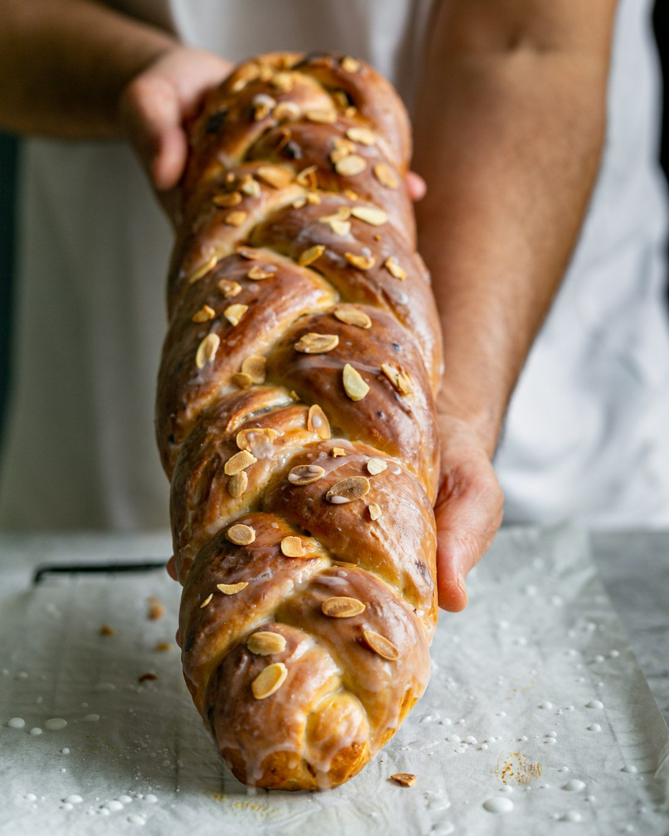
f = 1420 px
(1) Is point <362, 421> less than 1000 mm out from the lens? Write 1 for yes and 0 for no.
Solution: 1
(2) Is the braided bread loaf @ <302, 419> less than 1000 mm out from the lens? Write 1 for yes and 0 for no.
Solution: 1
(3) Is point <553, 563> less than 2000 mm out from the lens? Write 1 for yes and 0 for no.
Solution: 1
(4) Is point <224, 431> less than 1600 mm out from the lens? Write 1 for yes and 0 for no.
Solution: 1
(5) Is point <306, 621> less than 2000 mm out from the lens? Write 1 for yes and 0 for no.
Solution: 1
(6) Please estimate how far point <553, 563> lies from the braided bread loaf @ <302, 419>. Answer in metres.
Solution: Approximately 0.303 m.
